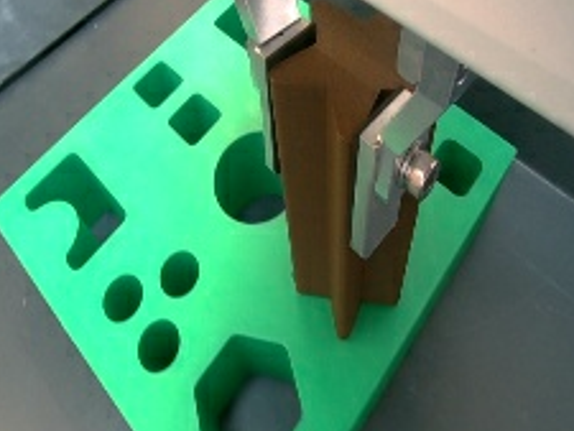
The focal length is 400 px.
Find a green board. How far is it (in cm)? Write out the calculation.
Pixel: (133, 228)
Edges: (44, 157), (391, 374)
Size in pixels = √((391 − 44)² + (374 − 157)²) = 409 px
Real size ≈ 23.7 cm
Distance = focal length × real size ÷ size in pixels = 400 × 23.7 ÷ 409 = 23.2 cm
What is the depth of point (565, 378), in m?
0.237
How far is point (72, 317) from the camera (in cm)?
21.3
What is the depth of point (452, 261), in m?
0.217
